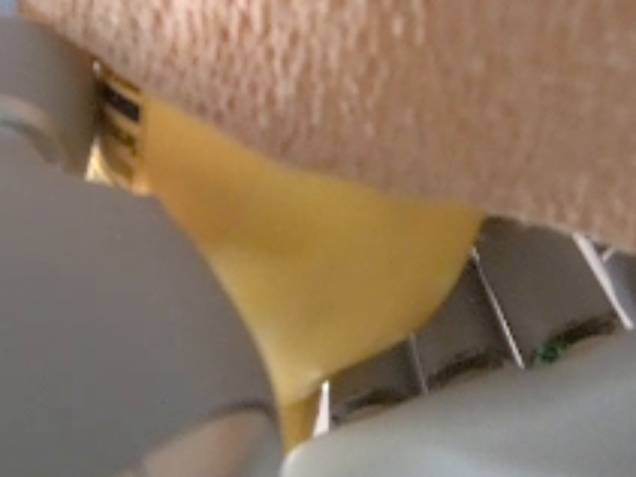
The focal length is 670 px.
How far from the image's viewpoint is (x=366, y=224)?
3.49 inches

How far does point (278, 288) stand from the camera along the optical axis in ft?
0.31

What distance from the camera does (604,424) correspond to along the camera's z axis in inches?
2.47

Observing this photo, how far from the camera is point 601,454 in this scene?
0.200 ft

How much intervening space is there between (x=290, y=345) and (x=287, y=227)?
18mm

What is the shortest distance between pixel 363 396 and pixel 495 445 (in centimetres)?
3.4

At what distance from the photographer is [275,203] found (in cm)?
8.9

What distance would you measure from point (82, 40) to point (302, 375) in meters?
0.05

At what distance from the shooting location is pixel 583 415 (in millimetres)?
64

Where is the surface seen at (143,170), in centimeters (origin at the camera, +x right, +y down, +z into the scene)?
(-2.3, -0.9, 9.4)

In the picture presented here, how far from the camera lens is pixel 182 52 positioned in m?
0.08

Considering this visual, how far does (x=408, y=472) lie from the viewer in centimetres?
7.0

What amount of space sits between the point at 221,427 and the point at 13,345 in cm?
1.7

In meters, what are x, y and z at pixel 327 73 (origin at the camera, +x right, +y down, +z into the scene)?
(0.001, -0.017, 0.074)

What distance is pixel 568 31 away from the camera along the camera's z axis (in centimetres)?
6.4

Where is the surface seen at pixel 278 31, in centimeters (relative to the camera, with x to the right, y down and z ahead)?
(-0.4, -2.1, 7.5)

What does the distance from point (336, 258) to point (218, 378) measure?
0.123 ft
